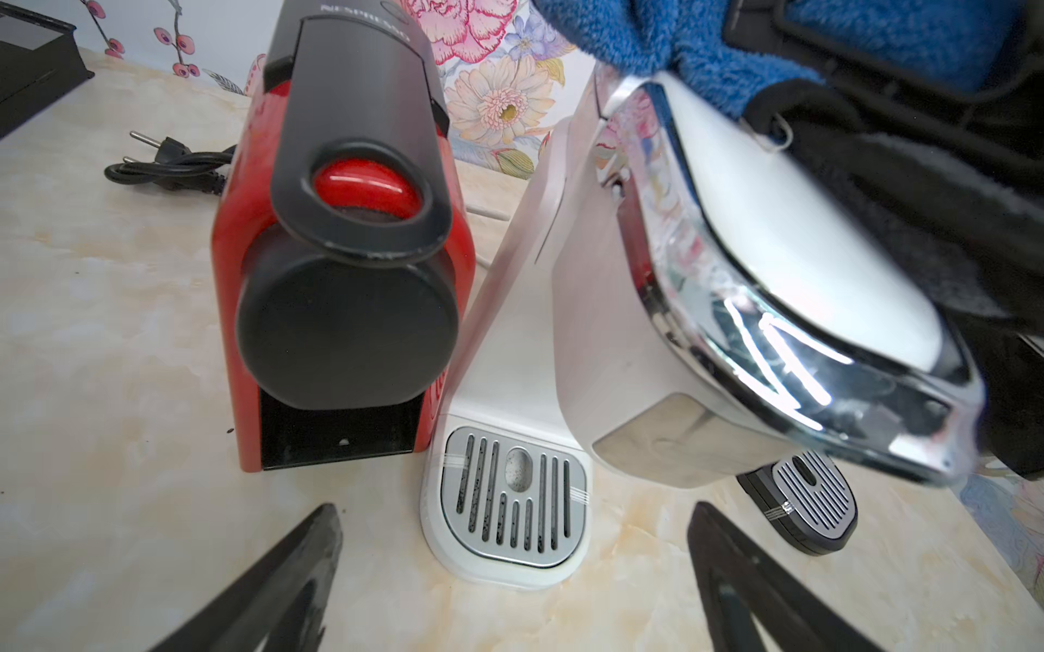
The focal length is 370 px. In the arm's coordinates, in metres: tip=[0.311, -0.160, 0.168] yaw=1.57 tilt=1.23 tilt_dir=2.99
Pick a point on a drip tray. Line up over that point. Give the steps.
Drip tray: pixel (513, 485)
Where the gripper would land: (408, 602)
Gap right in the picture ≈ 0.055 m
Gap up in the picture ≈ 0.060 m
Picture right, in the arm's axes = (cos(yaw), sin(yaw)) = (cos(1.57), sin(1.57)) = (0.001, 1.000)
Picture up, in the arm's axes = (-sin(yaw), cos(yaw)) = (-1.000, 0.001)
Move = gap right × picture right + gap up × picture up = 0.055 × (0.001, 1.000) + 0.060 × (-1.000, 0.001) = (-0.060, 0.055) m
New position = tip + move = (0.311, -0.160) + (-0.060, 0.055) = (0.251, -0.105) m
Distance to move = √((-0.060)² + 0.055²) = 0.081 m
Lined up before the move (within 0.02 m)? 0.081 ≥ 0.02, so no
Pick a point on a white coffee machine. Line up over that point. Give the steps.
White coffee machine: pixel (694, 333)
Where the gripper would land: (408, 602)
Gap right in the picture ≈ 0.013 m
Gap up in the picture ≈ 0.019 m
Picture right, in the arm's axes = (cos(yaw), sin(yaw)) = (cos(1.57), sin(1.57)) = (0.001, 1.000)
Picture up, in the arm's axes = (-sin(yaw), cos(yaw)) = (-1.000, 0.001)
Move = gap right × picture right + gap up × picture up = 0.013 × (0.001, 1.000) + 0.019 × (-1.000, 0.001) = (-0.019, 0.013) m
New position = tip + move = (0.311, -0.160) + (-0.019, 0.013) = (0.292, -0.147) m
Distance to move = √((-0.019)² + 0.013²) = 0.023 m
Lined up before the move (within 0.02 m)? 0.023 ≥ 0.02, so no
